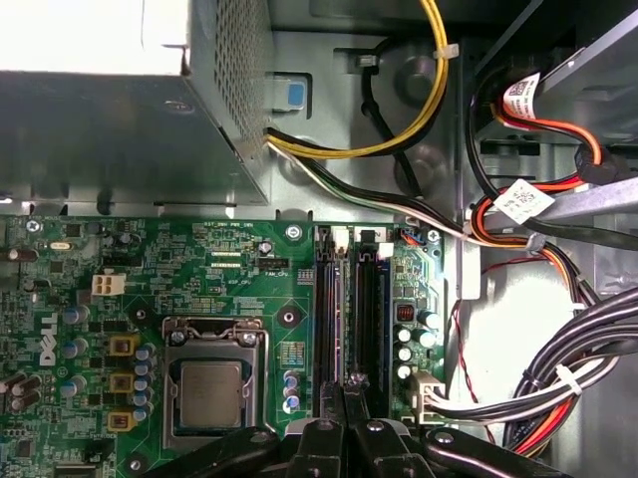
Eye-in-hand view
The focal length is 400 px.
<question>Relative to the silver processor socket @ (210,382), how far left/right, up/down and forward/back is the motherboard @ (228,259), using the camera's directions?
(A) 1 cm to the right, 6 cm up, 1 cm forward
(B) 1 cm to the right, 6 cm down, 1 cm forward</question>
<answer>A</answer>
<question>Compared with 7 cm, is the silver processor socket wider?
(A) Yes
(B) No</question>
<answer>B</answer>
